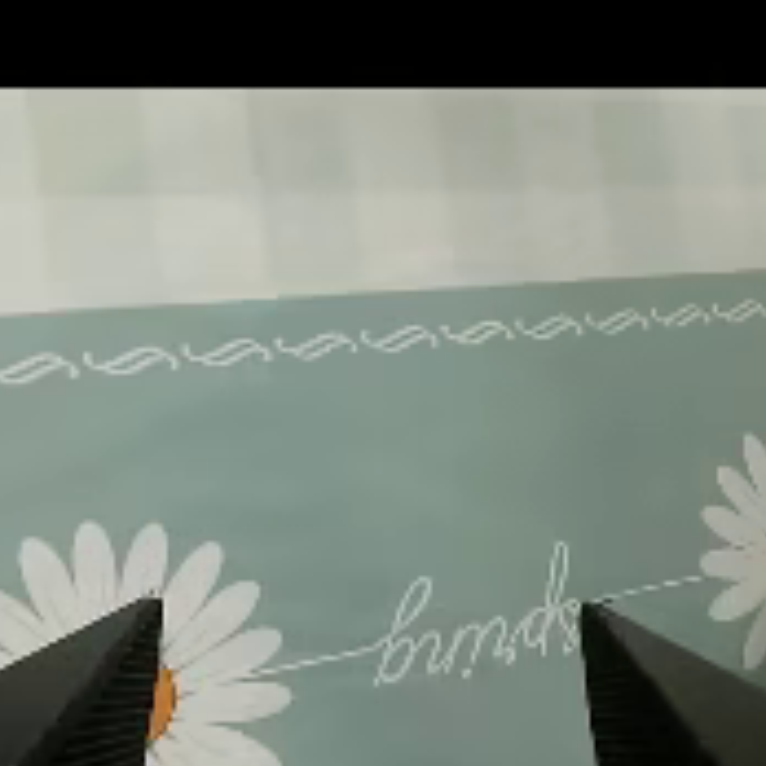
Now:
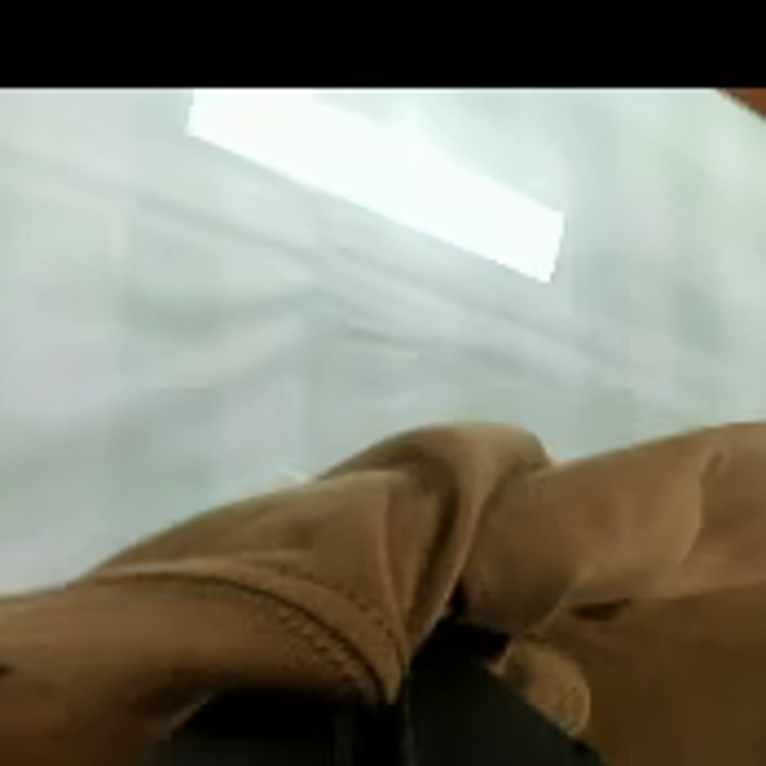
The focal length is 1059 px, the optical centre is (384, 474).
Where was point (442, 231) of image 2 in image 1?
out of view
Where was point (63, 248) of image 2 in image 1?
out of view
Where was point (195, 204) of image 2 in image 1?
out of view
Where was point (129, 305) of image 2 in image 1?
out of view
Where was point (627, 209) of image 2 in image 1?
out of view
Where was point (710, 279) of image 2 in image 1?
out of view
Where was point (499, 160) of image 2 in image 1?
out of view
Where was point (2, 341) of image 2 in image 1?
out of view
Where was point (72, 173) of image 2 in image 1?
out of view
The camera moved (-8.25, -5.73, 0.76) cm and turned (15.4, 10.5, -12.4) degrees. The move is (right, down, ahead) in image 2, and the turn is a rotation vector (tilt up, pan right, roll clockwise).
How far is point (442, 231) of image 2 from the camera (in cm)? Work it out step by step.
Match in image 1: out of view, so can't triangulate
Depth ≈ 46.4 cm
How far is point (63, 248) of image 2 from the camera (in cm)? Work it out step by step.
Match in image 1: out of view, so can't triangulate
Depth ≈ 35.6 cm
